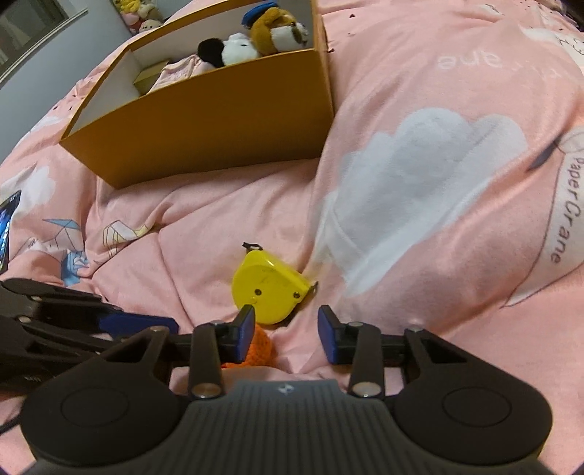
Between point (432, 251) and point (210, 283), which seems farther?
point (210, 283)

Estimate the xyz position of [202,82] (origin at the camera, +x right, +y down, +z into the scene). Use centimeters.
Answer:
(-6.2, -12.1, 16.8)

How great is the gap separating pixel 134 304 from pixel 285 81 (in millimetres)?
223

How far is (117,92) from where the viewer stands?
298 millimetres

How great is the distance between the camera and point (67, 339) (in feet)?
0.307

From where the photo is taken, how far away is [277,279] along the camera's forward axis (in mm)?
199

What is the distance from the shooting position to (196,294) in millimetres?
229

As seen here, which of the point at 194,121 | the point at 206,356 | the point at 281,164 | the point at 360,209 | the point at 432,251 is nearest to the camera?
the point at 206,356

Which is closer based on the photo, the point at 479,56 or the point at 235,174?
the point at 479,56

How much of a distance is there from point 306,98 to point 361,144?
2.23 inches

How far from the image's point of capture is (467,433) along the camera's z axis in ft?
0.118

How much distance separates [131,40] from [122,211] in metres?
0.608

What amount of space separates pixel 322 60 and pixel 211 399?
20.3cm

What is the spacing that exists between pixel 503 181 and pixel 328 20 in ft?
1.418

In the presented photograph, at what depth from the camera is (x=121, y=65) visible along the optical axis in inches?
11.55

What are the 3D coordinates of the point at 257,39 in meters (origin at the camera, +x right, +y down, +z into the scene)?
(-0.032, -0.226, 0.234)

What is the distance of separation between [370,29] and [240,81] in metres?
0.182

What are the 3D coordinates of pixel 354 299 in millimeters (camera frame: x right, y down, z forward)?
(36, 28, 142)

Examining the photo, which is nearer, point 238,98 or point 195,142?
point 238,98

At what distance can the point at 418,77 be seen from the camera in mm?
141

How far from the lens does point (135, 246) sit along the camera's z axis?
0.260 metres

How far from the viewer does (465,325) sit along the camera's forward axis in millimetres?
95

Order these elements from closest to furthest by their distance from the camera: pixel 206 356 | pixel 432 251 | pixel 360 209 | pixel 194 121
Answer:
pixel 206 356, pixel 432 251, pixel 360 209, pixel 194 121
